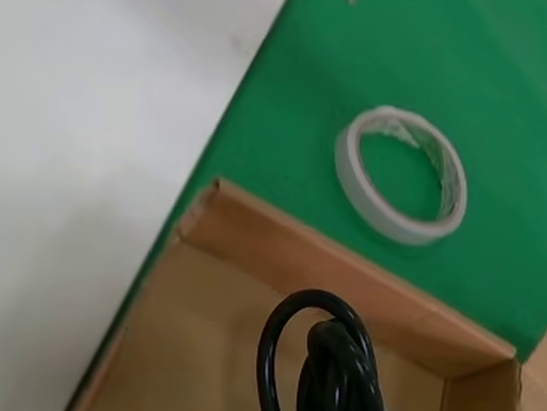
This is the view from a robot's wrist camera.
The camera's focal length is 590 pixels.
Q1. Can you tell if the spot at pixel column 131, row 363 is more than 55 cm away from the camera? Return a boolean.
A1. False

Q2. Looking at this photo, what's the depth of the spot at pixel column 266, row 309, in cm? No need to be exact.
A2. ~29 cm

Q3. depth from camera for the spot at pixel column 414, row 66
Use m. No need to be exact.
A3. ~0.43 m

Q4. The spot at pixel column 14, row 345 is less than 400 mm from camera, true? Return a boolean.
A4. True

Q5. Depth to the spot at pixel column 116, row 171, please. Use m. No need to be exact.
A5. ~0.28 m

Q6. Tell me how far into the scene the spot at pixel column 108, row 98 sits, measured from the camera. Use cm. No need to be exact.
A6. ~30 cm

